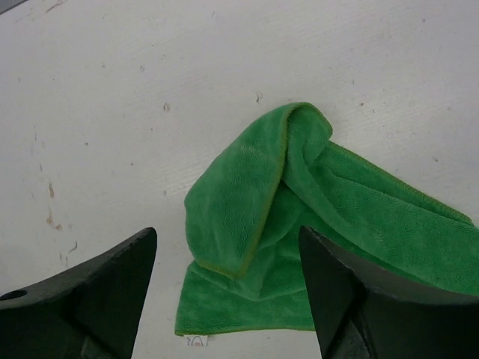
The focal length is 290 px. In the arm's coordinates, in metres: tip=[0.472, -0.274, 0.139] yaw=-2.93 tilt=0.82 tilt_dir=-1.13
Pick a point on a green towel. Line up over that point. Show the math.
Green towel: pixel (281, 179)
Spot straight below the gripper: (255, 210)
Gap right in the image ≈ 0.016 m
Gap up in the image ≈ 0.023 m
Image right, in the arm's axes = (cos(yaw), sin(yaw)) = (cos(-2.93), sin(-2.93)) = (-0.978, -0.210)
Image up, in the arm's axes = (-sin(yaw), cos(yaw)) = (0.210, -0.978)
Move = gap right · image right + gap up · image up = 0.016 · (-0.978, -0.210) + 0.023 · (0.210, -0.978) = (-0.011, -0.026) m
New position = tip + move = (0.472, -0.274) + (-0.011, -0.026) = (0.461, -0.300) m
Length of the move = √((-0.011)² + (-0.026)²) = 0.028 m
Lined up before the move (within 0.02 m)? 0.028 ≥ 0.02, so no
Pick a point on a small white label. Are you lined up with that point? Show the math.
Small white label: pixel (193, 340)
Spot straight below the gripper: (255, 210)
Gap right in the image ≈ -0.072 m
Gap up in the image ≈ -0.142 m
Image right, in the arm's axes = (cos(yaw), sin(yaw)) = (cos(-2.93), sin(-2.93)) = (-0.978, -0.210)
Image up, in the arm's axes = (-sin(yaw), cos(yaw)) = (0.210, -0.978)
Move = gap right · image right + gap up · image up = -0.072 · (-0.978, -0.210) + (-0.142) · (0.210, -0.978) = (0.041, 0.154) m
New position = tip + move = (0.472, -0.274) + (0.041, 0.154) = (0.513, -0.120) m
Length of the move = √(0.041² + 0.154²) = 0.159 m
Lined up (within 0.02 m)? 0.159 ≥ 0.02, so no
